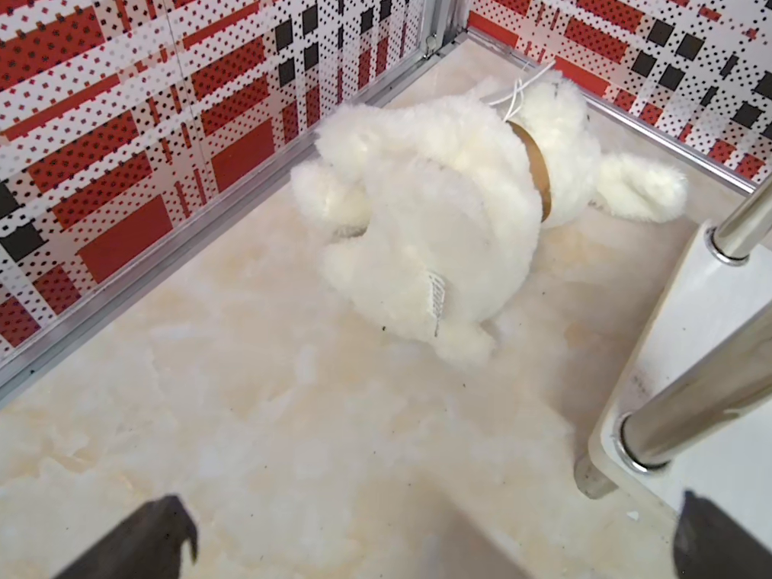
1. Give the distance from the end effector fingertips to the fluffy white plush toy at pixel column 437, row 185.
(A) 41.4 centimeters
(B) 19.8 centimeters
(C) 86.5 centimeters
B
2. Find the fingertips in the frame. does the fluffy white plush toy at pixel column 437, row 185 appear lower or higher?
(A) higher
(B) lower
A
